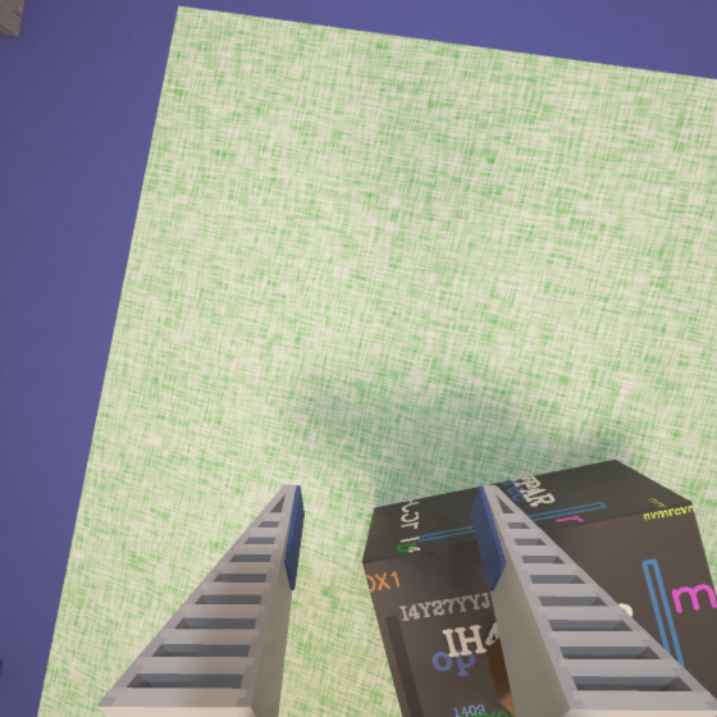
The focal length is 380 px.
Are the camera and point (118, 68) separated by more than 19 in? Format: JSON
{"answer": true}
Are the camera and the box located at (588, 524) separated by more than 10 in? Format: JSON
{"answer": false}
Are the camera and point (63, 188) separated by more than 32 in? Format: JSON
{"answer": true}
